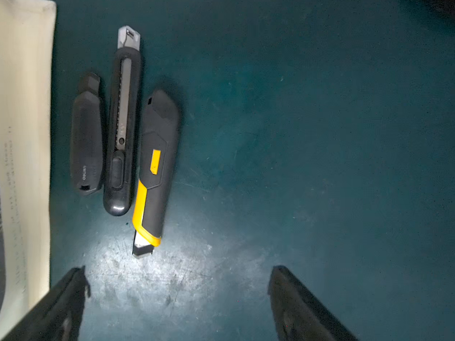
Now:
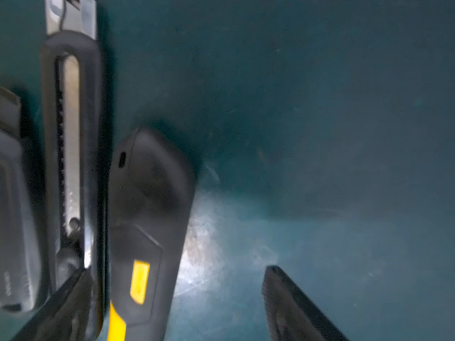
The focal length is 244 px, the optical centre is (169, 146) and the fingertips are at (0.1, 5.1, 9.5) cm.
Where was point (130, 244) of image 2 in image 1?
[151, 142]
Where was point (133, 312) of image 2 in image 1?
[151, 180]
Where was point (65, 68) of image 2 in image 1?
[124, 63]
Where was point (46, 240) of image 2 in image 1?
[106, 151]
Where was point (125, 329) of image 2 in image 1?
[146, 192]
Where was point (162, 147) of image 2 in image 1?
[167, 96]
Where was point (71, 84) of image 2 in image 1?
[126, 70]
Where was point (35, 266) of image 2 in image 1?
[99, 165]
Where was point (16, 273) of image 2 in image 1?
[89, 166]
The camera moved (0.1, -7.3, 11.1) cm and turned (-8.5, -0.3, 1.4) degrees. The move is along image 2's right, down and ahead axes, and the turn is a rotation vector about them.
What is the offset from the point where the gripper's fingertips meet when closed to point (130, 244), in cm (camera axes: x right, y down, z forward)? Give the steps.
In image 1: (151, 142)
Lens distortion: small
With the camera's turn undone = (151, 142) rotated by (8.5, 0.3, -1.4) degrees = (152, 106)
Shift in y = 106 - 244 = -138 px
Pixels from centre = 106 - 146 = -40 px
Depth = (focal length × move down - pixels from centre × move ahead) / shift = (244 × (-7.3) - (-40) × 11.1) / (-138) = (-1781.2 - (-444)) / (-138) = -1337.2 / (-138) = 9.7 cm
Right of the camera ≈ -1.6 cm
Down from the camera ≈ 3.7 cm
Offset = (right, down, depth) - fingertips = (-1.6, 3.7, 9.7) - (0.1, 5.1, 9.5) = (-1.7, -1.4, 0.2) cm
Would closing now pinch that exact spot? maybe
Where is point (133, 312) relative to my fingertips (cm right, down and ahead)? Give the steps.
In image 1: (151, 180)
Lens distortion: small
With the camera's turn undone = (151, 180) rotated by (8.5, 0.3, -1.4) degrees = (153, 144)
Shift in y = 144 - 312 = -168 px
Pixels from centre = 144 - 146 = -2 px
Depth = (focal length × move down - pixels from centre × move ahead) / shift = (244 × (-7.3) - (-2) × 11.1) / (-168) = (-1781.2 - (-22.2)) / (-168) = -1759 / (-168) = 10.5 cm
Right of the camera ≈ -1.5 cm
Down from the camera ≈ 6.7 cm
Offset = (right, down, depth) - fingertips = (-1.5, 6.7, 10.5) - (0.1, 5.1, 9.5) = (-1.6, 1.6, 1.0) cm
Would closing now pinch that exact spot? no
